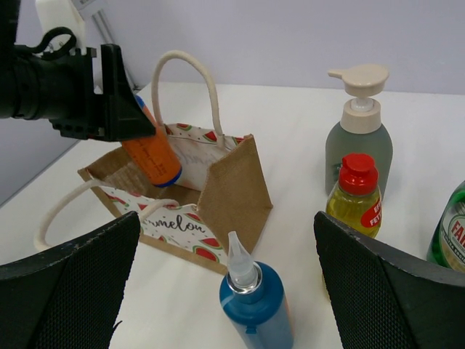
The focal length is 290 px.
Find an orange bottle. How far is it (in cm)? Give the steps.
Pixel: (152, 153)
Edges: (130, 156), (164, 133)
Apparent span = √((164 - 130)² + (156 - 133)²) = 41 px
Actual span ≈ 5.8 cm
Depth = focal length · actual span / apparent span = 290 · 5.8 / 41 = 41.0 cm
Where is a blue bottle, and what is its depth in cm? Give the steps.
Pixel: (252, 297)
Edges: (220, 299), (282, 285)
Apparent span = √((282 - 220)² + (299 - 285)²) = 64 px
Actual span ≈ 5.3 cm
Depth = focal length · actual span / apparent span = 290 · 5.3 / 64 = 24.0 cm
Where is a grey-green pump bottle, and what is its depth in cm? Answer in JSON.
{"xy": [360, 132], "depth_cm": 34.0}
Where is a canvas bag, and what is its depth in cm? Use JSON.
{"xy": [220, 192], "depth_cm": 34.1}
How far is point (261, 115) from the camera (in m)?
0.667
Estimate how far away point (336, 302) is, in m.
0.117
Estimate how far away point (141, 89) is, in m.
0.990
